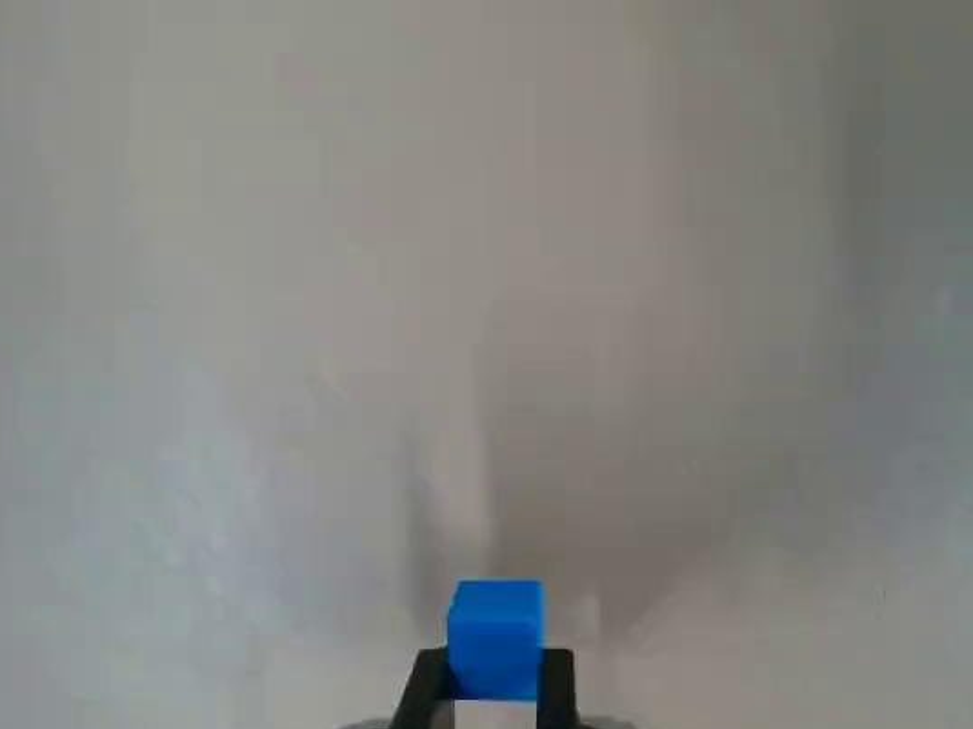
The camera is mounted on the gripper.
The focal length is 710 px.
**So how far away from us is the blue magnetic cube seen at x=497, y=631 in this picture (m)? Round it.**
around 0.14 m

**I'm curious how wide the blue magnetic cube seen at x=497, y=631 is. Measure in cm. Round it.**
around 2 cm

